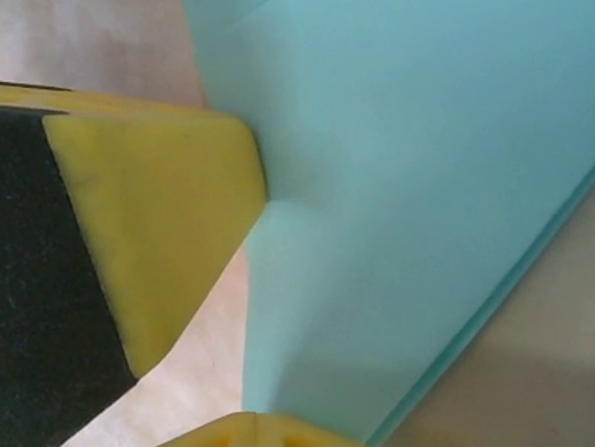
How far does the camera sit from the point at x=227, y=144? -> 8.5 cm
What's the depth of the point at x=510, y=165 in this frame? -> 6.7 cm
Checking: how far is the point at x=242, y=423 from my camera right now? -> 8.5 cm
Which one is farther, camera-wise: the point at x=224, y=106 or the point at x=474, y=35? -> The point at x=224, y=106
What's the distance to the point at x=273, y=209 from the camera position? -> 9.7 cm
